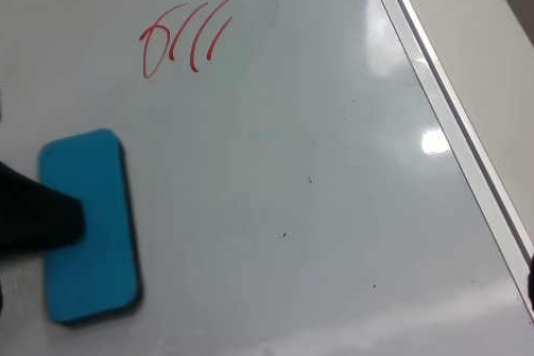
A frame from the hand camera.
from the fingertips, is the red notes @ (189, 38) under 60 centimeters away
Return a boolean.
true
